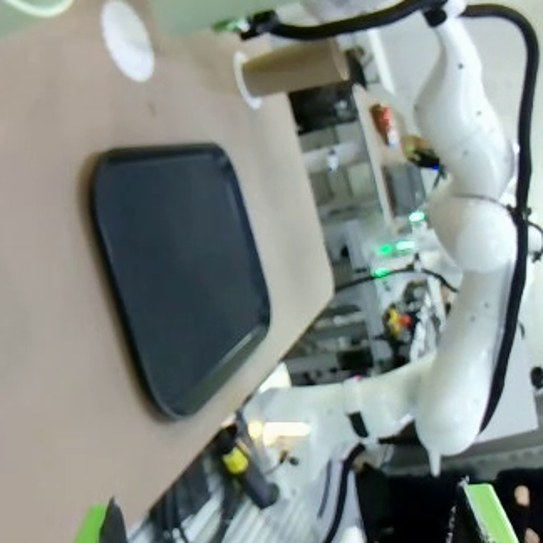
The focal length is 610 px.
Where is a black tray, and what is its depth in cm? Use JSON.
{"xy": [180, 274], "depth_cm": 63.5}
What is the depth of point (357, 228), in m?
2.537
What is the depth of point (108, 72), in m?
0.573
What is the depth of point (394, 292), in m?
2.592
